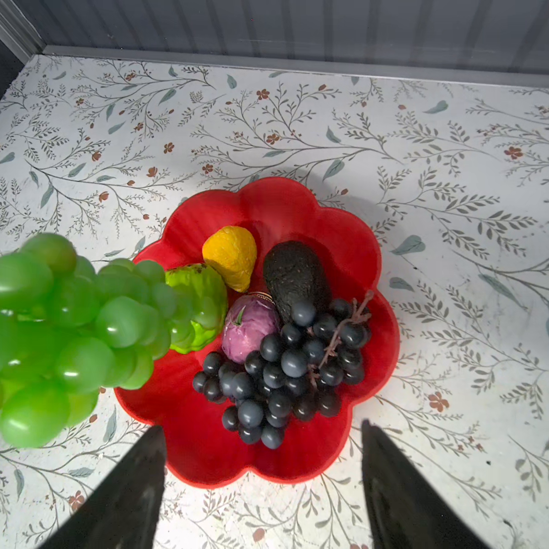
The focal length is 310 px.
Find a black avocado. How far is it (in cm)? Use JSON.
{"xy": [294, 275], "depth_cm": 26.3}
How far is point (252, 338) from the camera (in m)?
0.255
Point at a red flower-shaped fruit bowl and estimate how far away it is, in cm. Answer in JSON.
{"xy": [276, 208], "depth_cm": 31.5}
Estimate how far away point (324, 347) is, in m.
0.220
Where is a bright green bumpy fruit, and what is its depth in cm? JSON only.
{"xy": [203, 281], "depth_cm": 26.8}
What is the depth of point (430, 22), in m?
0.357
